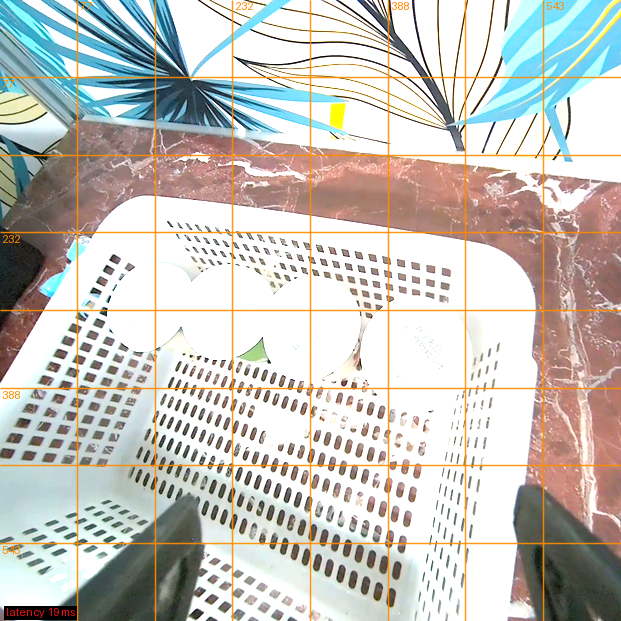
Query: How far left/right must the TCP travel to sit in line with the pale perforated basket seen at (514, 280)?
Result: Looks like 9.1 centimetres right.
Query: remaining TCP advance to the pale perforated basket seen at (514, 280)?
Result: 12.7 centimetres ahead.
